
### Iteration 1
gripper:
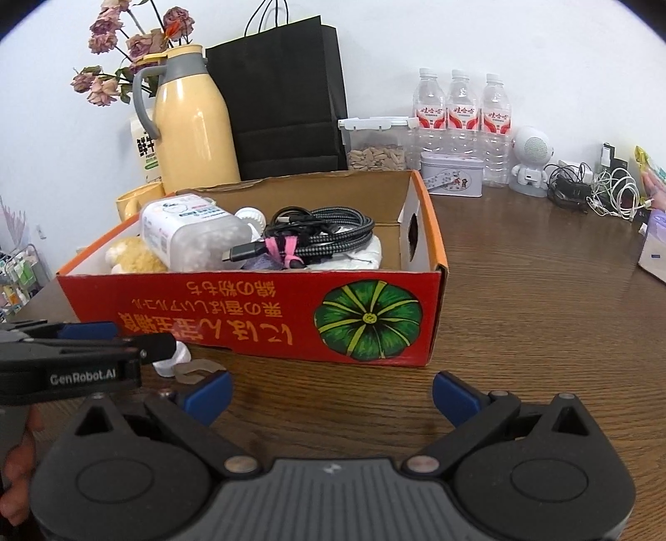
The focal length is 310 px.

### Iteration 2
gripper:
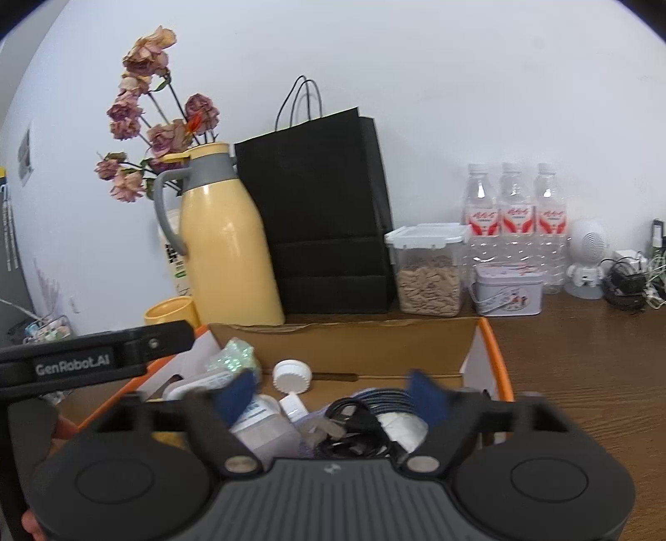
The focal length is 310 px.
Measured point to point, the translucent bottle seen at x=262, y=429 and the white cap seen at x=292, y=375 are 13.7 centimeters apart.
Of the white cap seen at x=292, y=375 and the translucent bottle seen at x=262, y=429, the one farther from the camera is the white cap.
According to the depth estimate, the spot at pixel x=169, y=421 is 7.4 centimeters from the camera.
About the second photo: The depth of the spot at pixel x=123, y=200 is 46.9 centimeters.
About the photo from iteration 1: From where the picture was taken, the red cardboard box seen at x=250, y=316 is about 18.1 centimeters away.
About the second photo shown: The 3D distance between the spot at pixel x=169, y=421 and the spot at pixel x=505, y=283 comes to 43.9 centimeters.
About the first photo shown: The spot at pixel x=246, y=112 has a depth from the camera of 48.5 centimeters.
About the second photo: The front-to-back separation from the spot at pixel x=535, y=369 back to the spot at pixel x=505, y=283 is 11.0 centimeters.
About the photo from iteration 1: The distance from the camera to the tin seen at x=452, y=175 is 44.4 centimeters.
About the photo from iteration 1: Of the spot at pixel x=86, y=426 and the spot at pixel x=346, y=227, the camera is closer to the spot at pixel x=86, y=426.
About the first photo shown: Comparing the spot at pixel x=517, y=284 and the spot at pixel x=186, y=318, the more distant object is the spot at pixel x=517, y=284.
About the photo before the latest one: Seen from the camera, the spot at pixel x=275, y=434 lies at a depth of 15.7 centimeters.
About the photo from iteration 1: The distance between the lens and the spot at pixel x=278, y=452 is 14.8 centimeters.
